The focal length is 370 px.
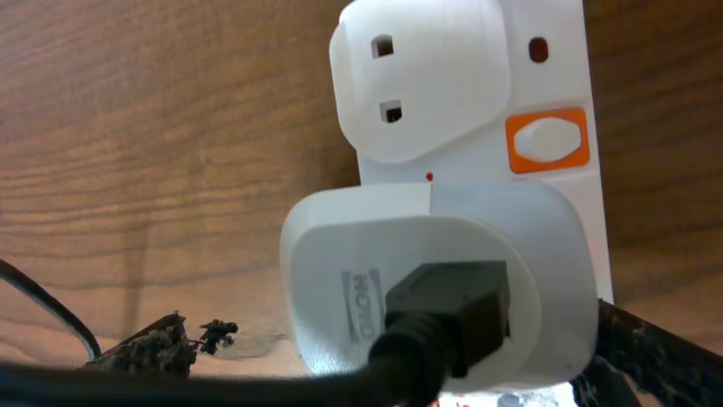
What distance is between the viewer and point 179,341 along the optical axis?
0.09m

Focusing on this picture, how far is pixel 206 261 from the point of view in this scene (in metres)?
0.17

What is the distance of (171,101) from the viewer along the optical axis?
16.4 cm

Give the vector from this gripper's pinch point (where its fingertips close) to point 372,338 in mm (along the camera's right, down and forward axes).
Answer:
(3, -6, -17)

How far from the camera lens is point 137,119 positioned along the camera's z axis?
171 millimetres

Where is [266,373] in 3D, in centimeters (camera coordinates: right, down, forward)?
(-4.1, 7.6, 16.1)

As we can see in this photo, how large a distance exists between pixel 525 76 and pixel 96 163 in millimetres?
195

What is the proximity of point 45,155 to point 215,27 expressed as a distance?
0.12 meters

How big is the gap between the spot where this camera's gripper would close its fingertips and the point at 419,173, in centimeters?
4.7

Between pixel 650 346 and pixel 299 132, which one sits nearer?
pixel 650 346

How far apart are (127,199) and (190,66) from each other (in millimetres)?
73

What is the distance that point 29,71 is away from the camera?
0.625 feet

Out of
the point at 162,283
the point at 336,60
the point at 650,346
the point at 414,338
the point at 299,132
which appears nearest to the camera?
the point at 414,338

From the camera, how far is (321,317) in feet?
0.27

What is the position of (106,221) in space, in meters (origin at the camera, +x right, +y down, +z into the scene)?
(-0.127, 0.010, 0.183)

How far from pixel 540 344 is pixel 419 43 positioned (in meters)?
0.08

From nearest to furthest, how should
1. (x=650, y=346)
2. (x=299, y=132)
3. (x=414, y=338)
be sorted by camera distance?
(x=414, y=338) → (x=650, y=346) → (x=299, y=132)

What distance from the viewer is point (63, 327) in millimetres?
200

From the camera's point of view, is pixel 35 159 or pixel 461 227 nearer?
pixel 461 227

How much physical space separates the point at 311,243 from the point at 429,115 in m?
0.05

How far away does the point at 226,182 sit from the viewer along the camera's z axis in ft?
0.52

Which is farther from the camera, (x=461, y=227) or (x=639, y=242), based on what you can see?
(x=639, y=242)

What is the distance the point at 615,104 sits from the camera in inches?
4.38

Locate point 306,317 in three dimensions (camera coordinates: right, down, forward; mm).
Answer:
(-12, 27, 85)

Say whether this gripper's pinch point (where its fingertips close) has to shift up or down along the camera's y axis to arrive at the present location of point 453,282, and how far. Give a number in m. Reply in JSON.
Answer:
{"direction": "up", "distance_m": 0.022}

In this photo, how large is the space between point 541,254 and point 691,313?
8.3cm

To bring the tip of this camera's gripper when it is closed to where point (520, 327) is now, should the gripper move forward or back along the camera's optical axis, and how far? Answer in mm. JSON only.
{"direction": "back", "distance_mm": 26}
